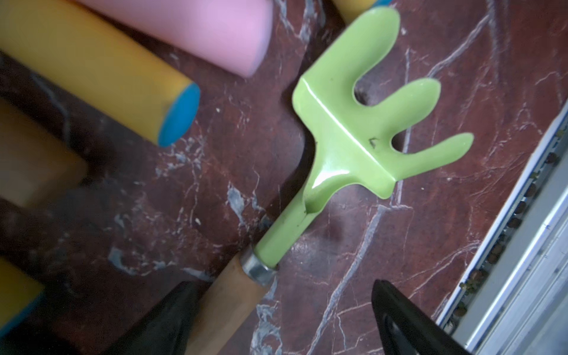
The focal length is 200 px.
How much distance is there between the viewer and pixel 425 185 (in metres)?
0.118

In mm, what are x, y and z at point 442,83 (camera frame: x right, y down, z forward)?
(82, -45, 103)

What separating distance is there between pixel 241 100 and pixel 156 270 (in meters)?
0.092

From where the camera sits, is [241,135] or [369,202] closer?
[241,135]

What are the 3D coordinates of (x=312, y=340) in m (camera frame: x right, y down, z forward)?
(0.020, 0.105, 0.136)

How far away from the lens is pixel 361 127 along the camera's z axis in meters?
0.088

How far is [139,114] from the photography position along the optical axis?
0.209 ft

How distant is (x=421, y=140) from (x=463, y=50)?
0.146 feet

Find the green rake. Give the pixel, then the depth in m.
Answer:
(347, 123), 0.089 m

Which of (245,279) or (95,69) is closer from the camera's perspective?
(95,69)

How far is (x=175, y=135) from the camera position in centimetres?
7.3

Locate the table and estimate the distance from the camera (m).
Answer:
[430, 246], 0.132 m

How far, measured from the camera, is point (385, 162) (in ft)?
0.306

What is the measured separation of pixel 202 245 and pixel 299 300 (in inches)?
2.70

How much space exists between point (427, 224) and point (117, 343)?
157mm

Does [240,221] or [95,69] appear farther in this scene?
[240,221]

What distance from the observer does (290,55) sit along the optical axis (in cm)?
8.7

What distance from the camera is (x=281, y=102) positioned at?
9.2cm

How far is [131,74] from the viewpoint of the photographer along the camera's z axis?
60 millimetres
